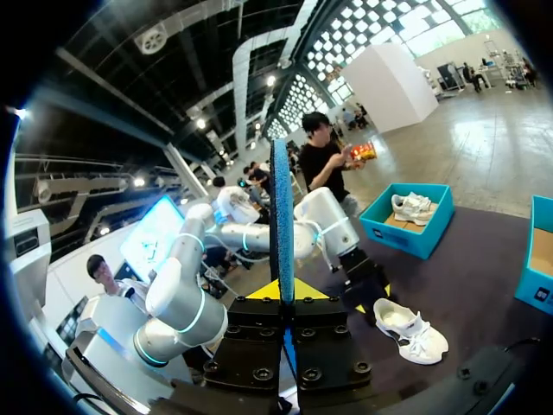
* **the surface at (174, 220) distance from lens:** 5.6ft
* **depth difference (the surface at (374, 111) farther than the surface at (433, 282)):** 14.9ft
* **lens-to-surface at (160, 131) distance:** 15.4ft
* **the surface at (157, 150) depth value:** 17.0ft
